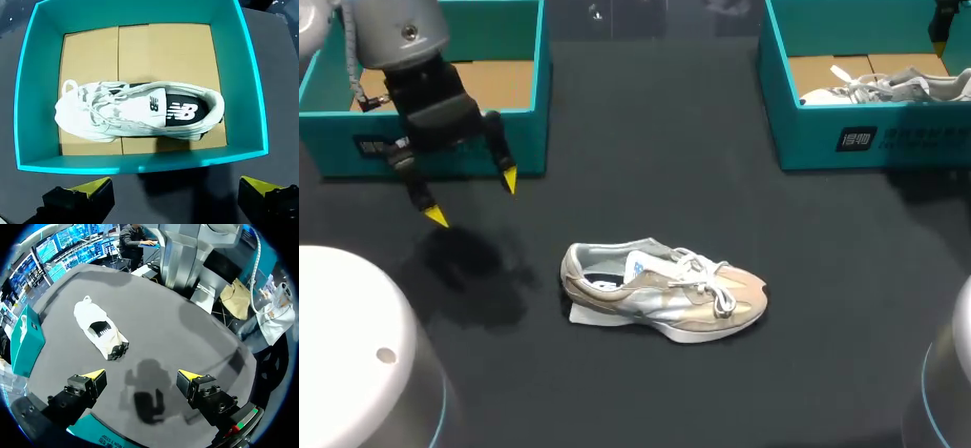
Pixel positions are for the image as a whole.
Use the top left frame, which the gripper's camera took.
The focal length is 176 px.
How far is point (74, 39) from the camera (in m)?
0.332
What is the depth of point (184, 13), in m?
0.327
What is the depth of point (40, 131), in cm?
24.9
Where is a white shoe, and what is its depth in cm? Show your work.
Position in the image: (139, 109)
Endpoints: (139, 136), (140, 83)
Size in pixels = √((140 − 139)² + (136 − 83)²) = 53 px
Real size ≈ 7.6 cm
Distance = focal length × real size / size in pixels = 176 × 7.6 / 53 = 25.2 cm
